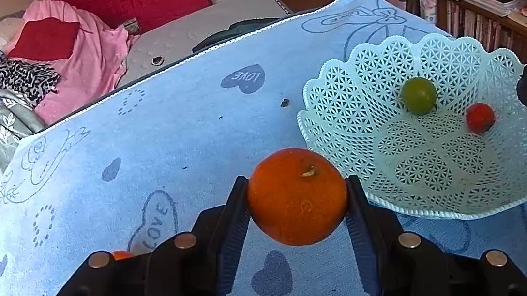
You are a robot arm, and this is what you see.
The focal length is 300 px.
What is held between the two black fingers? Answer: An orange fruit
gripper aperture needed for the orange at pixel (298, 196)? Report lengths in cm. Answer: 3.7
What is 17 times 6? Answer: 102
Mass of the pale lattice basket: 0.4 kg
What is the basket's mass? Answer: The basket's mass is 0.4 kg.
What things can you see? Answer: I can see a black gripper holding an orange fruit, a pale lattice basket with a green and a red item in it, a blue cloth, some pink fabric and a row of books.
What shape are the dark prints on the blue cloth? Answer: Several of them are heart-shaped.
